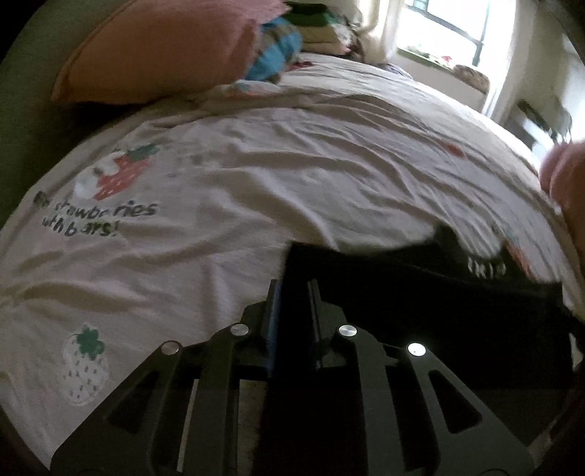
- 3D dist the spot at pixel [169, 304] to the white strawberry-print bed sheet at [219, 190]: 12.2cm
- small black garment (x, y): [420, 304]
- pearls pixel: Pearls not visible
